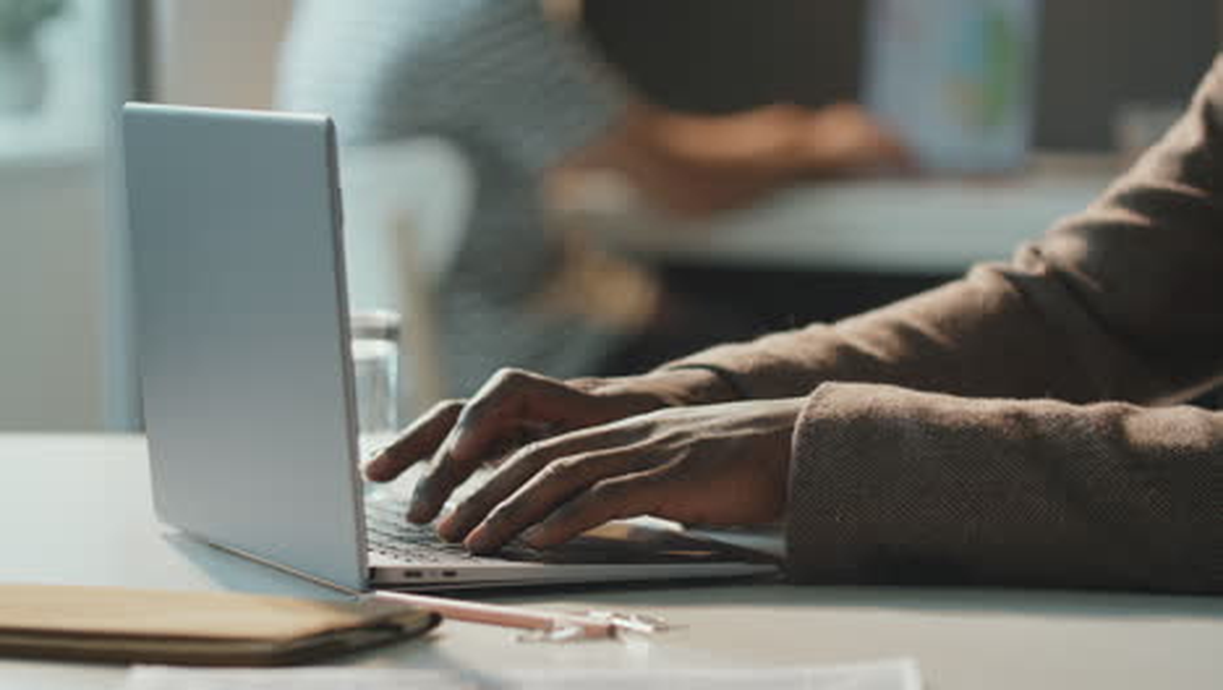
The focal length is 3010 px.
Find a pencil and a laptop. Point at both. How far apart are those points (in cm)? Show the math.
Pencil: pixel (500, 615), depth ≈ 140.6 cm
Laptop: pixel (296, 372), depth ≈ 144.6 cm
Offset across the image ≈ 15.0 cm
Depth offset = 144.6 - 140.6 = 4.0 cm
Total distance = sqrt(offset across the image^2 + depth offset^2) = sqrt(15.0^2 + 4.0^2) = 15.5 cm
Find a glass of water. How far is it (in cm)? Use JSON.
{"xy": [377, 375], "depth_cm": 182.9}
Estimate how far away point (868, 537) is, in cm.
151.2
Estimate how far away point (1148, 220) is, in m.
1.908
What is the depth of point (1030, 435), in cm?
151.6
